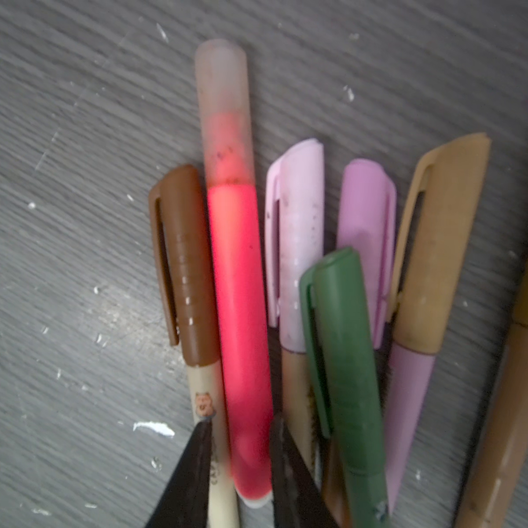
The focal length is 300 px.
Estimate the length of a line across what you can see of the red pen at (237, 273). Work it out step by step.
Physical size: about 1.4 cm
Opposite edges: (215, 275), (261, 271)
Apparent size = sqrt((261 - 215)^2 + (275 - 271)^2) = 46 px
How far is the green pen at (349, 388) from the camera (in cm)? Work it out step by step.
Physical size: about 1.7 cm
Opposite edges: (314, 393), (377, 385)
Apparent size = sqrt((377 - 314)^2 + (393 - 385)^2) = 64 px
Distance = focal length * physical size / apparent size = 300 * 1.7 / 64 = 8.0 cm
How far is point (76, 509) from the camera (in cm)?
12.1
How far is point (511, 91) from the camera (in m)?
0.086
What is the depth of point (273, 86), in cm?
9.2
